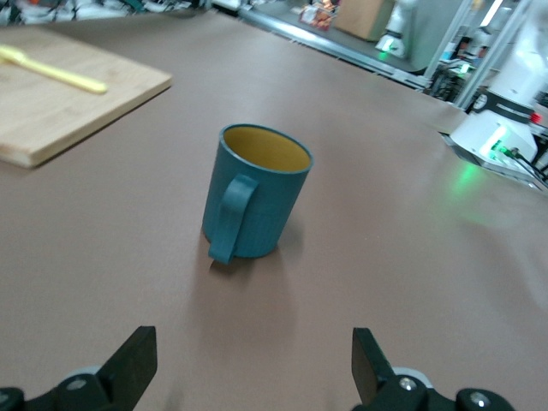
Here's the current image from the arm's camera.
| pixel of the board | [69, 94] |
